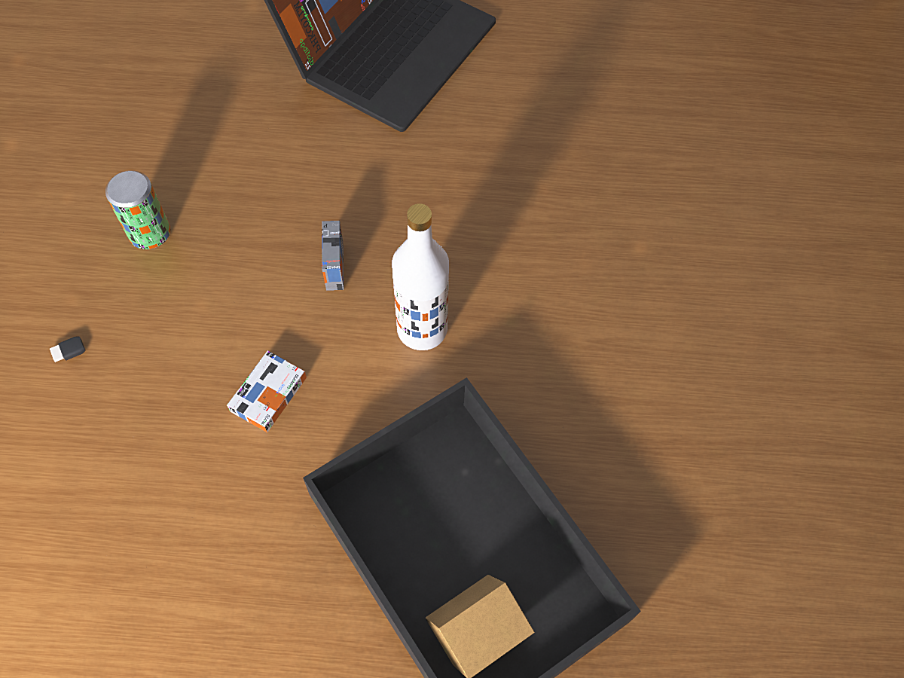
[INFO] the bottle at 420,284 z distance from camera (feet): 4.0
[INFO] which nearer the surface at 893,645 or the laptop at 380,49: surface at 893,645
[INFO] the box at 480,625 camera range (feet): 3.7
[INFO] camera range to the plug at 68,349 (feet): 4.5
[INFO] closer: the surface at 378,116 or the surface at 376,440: surface at 376,440
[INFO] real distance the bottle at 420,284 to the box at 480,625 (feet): 1.4
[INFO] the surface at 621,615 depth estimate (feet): 4.0
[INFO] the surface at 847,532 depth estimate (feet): 4.2
